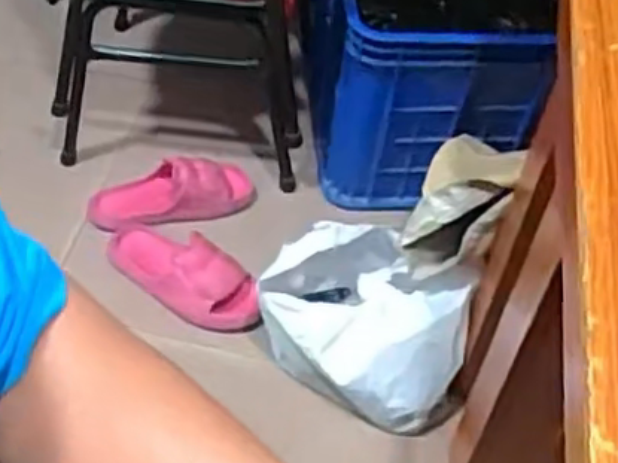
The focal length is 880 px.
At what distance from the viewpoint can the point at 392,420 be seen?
1043mm

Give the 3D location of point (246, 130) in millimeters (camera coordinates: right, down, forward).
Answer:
(-103, -164, 1425)

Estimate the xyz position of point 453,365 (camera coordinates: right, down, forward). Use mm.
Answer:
(159, 152, 1047)

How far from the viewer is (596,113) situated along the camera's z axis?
0.562 m

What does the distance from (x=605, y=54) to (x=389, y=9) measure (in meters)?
0.663

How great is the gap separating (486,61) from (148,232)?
1.626 ft

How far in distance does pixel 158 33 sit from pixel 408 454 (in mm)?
857

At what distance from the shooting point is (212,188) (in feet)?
4.165

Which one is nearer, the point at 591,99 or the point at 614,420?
the point at 614,420

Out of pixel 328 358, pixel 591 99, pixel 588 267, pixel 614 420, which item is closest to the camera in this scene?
pixel 614 420

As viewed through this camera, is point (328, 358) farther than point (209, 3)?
No

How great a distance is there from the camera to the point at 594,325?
44.8 centimetres

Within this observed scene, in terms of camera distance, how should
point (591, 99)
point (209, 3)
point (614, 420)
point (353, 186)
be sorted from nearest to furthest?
1. point (614, 420)
2. point (591, 99)
3. point (209, 3)
4. point (353, 186)

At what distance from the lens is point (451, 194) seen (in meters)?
0.989

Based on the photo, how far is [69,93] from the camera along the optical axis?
1231 millimetres

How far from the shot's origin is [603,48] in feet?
1.992

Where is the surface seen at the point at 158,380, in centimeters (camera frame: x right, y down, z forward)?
(-6.0, 5.9, 34.8)

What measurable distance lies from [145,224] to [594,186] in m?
0.821

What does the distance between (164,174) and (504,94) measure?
0.472 metres

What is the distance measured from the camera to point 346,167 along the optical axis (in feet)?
4.213

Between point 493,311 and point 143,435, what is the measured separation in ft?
2.264

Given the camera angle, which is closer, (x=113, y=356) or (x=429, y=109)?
(x=113, y=356)

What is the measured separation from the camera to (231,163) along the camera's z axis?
1.354 meters
